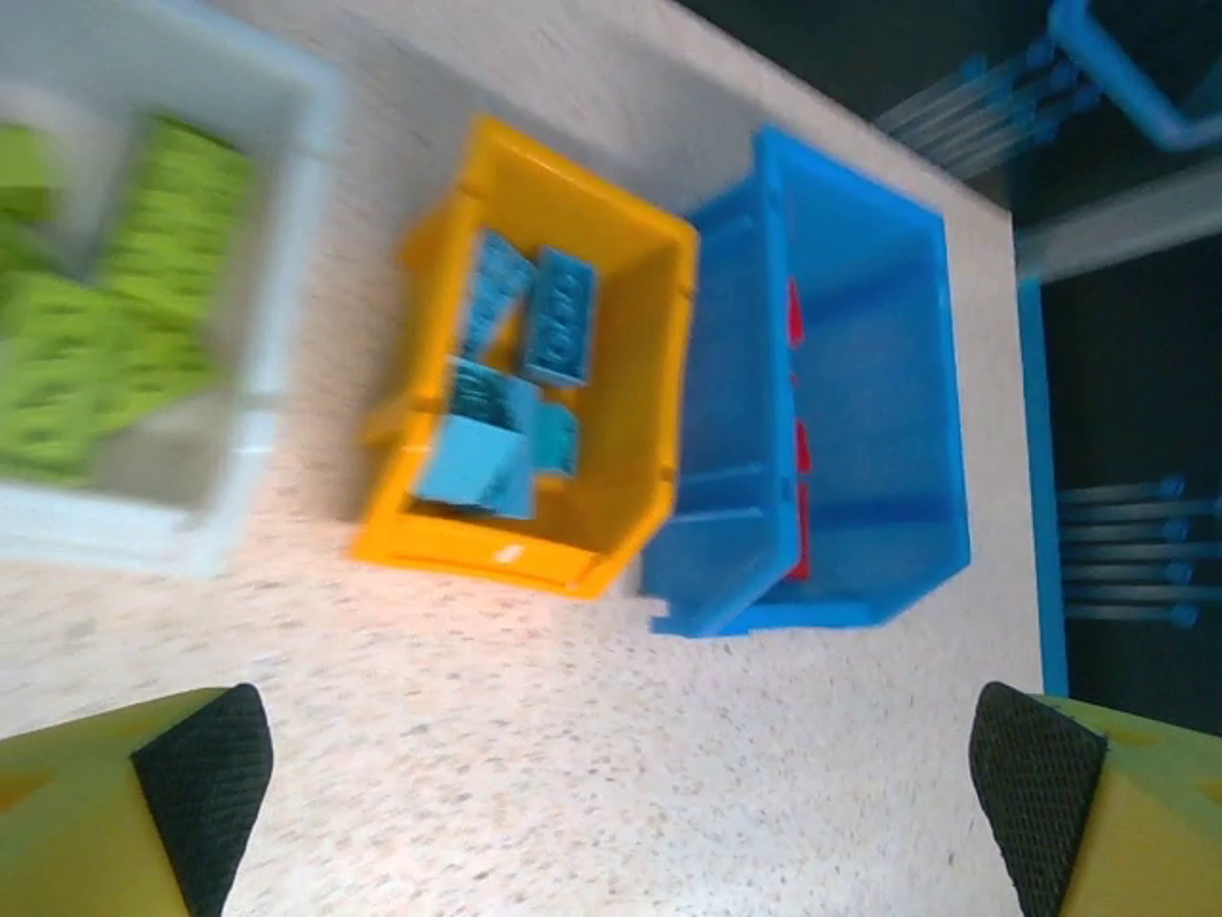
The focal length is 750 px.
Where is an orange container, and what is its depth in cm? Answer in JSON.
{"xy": [516, 190], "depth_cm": 32.5}
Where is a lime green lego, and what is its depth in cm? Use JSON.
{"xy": [31, 172], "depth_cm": 24.1}
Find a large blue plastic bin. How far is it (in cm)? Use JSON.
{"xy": [867, 381], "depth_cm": 45.5}
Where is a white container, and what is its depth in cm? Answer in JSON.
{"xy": [86, 65], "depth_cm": 25.3}
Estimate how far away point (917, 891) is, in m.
0.512
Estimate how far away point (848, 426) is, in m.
0.463
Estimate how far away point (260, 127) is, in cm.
26.9
